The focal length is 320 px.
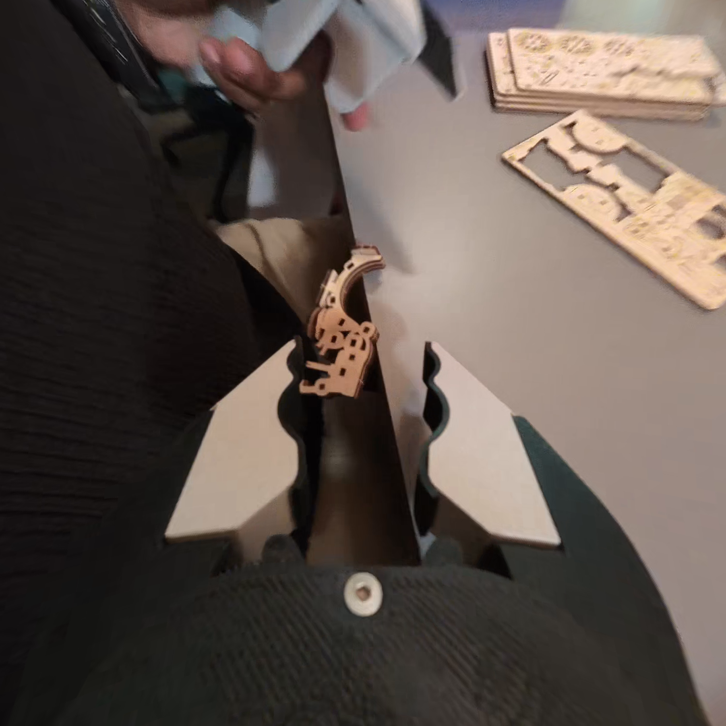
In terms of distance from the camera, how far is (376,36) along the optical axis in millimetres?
169

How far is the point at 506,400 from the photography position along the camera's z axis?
164mm

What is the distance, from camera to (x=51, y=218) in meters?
0.105

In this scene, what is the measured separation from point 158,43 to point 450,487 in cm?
26.9

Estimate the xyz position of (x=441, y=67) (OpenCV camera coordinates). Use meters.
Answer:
(0.037, -0.137, 0.155)

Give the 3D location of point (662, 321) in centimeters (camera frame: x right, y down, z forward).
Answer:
(17.0, -2.3, 18.4)

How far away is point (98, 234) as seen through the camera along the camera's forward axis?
0.383ft

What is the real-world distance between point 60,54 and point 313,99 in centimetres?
73.3

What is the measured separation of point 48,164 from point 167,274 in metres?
0.046

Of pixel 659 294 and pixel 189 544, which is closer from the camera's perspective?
pixel 189 544

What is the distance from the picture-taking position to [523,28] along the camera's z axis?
31.6 cm

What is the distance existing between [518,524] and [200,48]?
258 mm

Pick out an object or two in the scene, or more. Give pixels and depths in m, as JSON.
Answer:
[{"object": "grey table", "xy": [522, 402], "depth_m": 0.163}, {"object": "dark sleeve", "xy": [83, 276], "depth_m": 0.110}, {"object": "cut-out wooden sheet", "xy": [631, 205], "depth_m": 0.219}]

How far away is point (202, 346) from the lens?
15.0 cm

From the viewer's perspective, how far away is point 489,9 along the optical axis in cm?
33.1

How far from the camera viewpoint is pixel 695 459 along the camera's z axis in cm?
15.3

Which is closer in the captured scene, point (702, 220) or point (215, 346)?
point (215, 346)
